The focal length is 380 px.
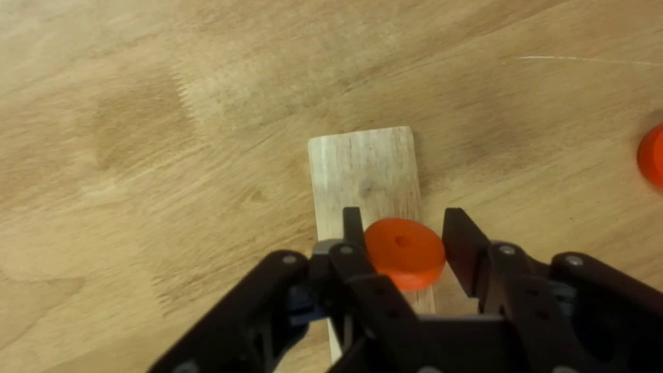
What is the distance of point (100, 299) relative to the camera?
8.07 inches

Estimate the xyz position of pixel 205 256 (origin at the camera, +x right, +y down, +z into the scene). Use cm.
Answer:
(-6.9, 3.7, 20.5)

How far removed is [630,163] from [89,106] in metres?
0.293

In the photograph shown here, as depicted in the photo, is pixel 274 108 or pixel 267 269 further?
pixel 274 108

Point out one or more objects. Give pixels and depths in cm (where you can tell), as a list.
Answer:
- wooden stand [363,171]: 19.5 cm
- orange ring [406,259]

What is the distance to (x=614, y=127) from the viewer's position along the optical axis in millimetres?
202

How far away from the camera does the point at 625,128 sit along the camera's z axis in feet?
0.663

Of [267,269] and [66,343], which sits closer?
[267,269]

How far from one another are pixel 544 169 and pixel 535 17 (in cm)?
8.3

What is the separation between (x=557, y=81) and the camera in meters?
0.204

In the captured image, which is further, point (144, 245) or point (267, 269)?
point (144, 245)

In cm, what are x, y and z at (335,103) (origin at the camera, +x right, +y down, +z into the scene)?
(0.2, -4.6, 20.7)

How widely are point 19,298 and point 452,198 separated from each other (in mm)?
240

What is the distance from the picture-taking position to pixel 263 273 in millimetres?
111

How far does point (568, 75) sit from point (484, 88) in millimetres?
45

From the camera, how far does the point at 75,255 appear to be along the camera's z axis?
0.677 feet

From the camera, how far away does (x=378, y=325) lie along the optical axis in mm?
84

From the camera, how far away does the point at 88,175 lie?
0.684ft
